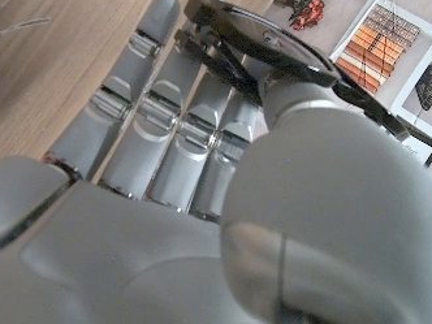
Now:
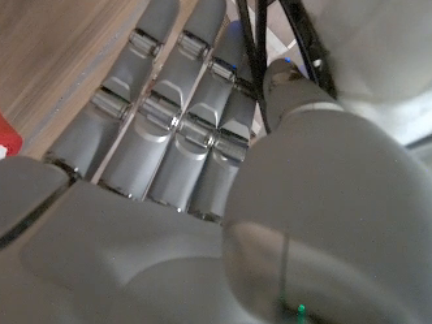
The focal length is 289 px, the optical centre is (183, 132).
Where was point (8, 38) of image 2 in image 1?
out of view
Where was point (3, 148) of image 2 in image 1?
out of view
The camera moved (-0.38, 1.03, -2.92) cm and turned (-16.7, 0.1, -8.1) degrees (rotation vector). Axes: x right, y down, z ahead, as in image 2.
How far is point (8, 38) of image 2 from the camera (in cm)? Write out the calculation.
Match in image 1: out of view, so can't triangulate
Depth ≈ 23.8 cm
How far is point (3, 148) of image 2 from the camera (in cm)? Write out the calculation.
Match in image 1: out of view, so can't triangulate
Depth ≈ 27.0 cm
